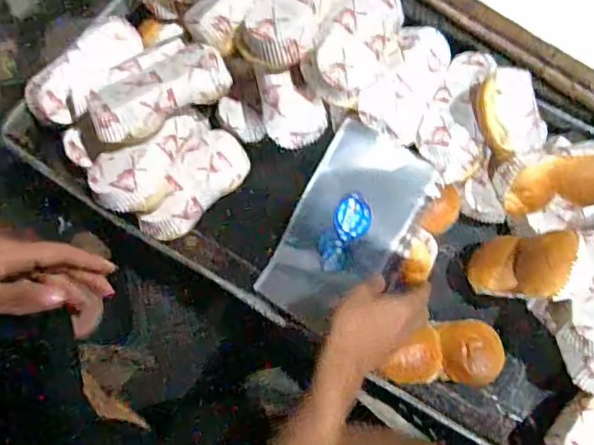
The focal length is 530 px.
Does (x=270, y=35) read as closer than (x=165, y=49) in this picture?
Yes

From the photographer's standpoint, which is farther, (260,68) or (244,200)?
(244,200)

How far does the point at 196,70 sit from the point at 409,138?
22.8 cm

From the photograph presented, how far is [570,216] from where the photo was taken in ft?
1.880

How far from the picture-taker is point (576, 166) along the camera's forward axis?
0.518 metres

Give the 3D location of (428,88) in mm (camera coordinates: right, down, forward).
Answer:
(142, -145, 561)

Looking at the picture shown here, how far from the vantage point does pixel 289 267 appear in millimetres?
595

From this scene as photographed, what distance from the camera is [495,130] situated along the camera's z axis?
49.8 centimetres

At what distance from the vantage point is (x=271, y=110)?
562mm

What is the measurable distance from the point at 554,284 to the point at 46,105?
563 mm

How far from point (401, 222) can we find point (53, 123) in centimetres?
39.5

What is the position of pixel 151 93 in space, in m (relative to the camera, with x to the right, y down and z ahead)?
(-0.138, -0.124, 0.531)

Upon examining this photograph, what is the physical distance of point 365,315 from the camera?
0.441 meters

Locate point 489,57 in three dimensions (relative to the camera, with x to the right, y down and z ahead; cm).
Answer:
(21.3, -18.3, 56.7)

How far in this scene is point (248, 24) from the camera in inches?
20.91

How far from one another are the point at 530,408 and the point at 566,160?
0.279 m

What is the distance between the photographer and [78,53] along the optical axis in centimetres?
61.7

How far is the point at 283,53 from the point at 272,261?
8.76 inches

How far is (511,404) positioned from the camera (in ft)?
1.871

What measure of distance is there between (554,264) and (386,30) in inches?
11.64
